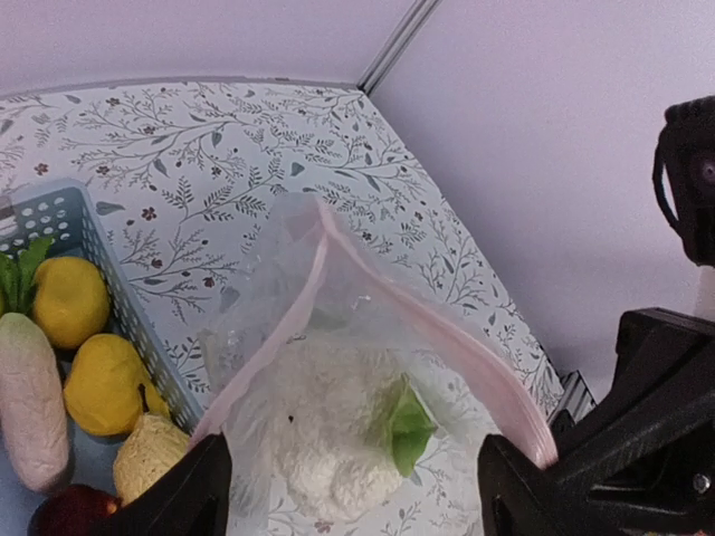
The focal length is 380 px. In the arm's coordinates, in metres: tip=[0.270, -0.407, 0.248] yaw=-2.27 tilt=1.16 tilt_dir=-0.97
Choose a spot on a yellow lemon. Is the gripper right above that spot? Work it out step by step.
Yellow lemon: at (70, 309)
Going straight down, the gripper lands at: (201, 478)
Offset right in the image ≈ -0.128 m
Offset up in the image ≈ 0.092 m
Image right, in the arm's axes = (cos(yaw), sin(yaw)) = (cos(-2.27), sin(-2.27)) = (-0.644, -0.765)
Image up, in the arm's axes = (-sin(yaw), cos(yaw)) = (0.765, -0.644)
Move = offset right · image right + offset up · image up = -0.128 · (-0.644, -0.765) + 0.092 · (0.765, -0.644) = (0.153, 0.039) m
New position = tip + move = (0.270, -0.407) + (0.153, 0.039) = (0.423, -0.368) m
Length of the move = √(0.153² + 0.039²) = 0.158 m
Lined up (within 0.02 m)? 0.158 ≥ 0.02, so no
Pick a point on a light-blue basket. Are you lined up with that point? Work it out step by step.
Light-blue basket: at (56, 209)
Going straight down, the gripper lands at: (201, 478)
Offset right in the image ≈ -0.175 m
Offset up in the image ≈ 0.166 m
Image right, in the arm's axes = (cos(yaw), sin(yaw)) = (cos(-2.27), sin(-2.27)) = (-0.644, -0.765)
Image up, in the arm's axes = (-sin(yaw), cos(yaw)) = (0.765, -0.644)
Move = offset right · image right + offset up · image up = -0.175 · (-0.644, -0.765) + 0.166 · (0.765, -0.644) = (0.240, 0.027) m
New position = tip + move = (0.270, -0.407) + (0.240, 0.027) = (0.510, -0.380) m
Length of the move = √(0.240² + 0.027²) = 0.242 m
Lined up (within 0.02 m)? 0.242 ≥ 0.02, so no
